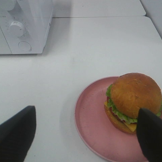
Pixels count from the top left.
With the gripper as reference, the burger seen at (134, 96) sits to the right.
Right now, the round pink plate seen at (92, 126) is 260mm from the gripper tips.
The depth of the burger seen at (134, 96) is 310mm.
